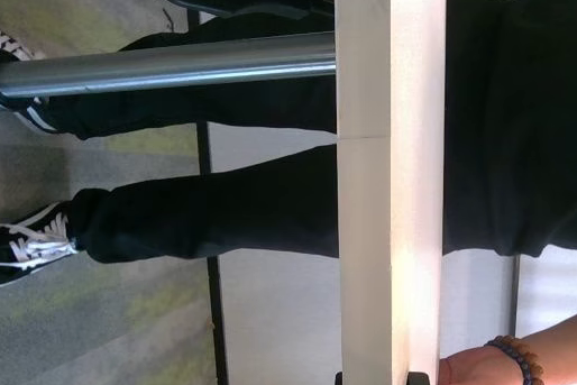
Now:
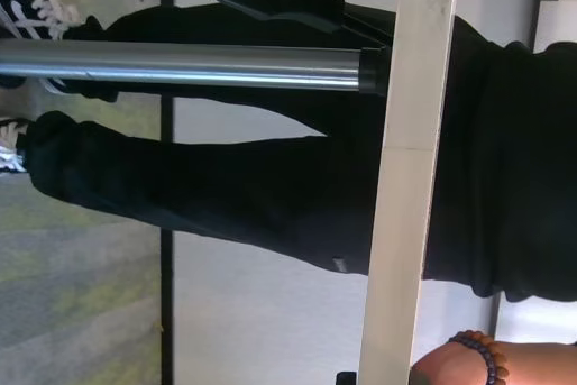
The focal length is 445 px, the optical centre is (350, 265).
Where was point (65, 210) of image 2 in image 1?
hidden
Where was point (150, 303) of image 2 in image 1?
[202, 304]
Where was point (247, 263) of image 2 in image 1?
[285, 261]
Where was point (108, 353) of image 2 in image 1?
[172, 349]
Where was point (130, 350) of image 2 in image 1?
[189, 346]
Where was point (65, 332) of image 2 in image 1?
[137, 333]
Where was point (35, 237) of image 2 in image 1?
hidden
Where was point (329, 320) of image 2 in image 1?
hidden
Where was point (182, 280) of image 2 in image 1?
[228, 280]
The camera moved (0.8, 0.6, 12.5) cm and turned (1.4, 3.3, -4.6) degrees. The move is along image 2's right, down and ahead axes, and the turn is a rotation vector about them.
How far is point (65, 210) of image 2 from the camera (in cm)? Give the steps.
Match in image 1: hidden, so can't triangulate
Depth: about 98.4 cm
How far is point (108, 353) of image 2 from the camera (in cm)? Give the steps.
Match in image 1: (172, 349)
Lens distortion: small
Corrected for the turn = (172, 349) rotated by (-1.4, -3.3, 4.6) degrees = (134, 347)
Disparity in x = 134 - 108 = 26 px
Pixels from centre = 134 - 350 = -216 px
Depth = (focal length * move right - pixels from centre * move ahead) / disparity = (445 * 0.8 - (-216) * 12.5) / 26 = (356 - (-2700)) / 26 = 3056 / 26 = 117.5 cm
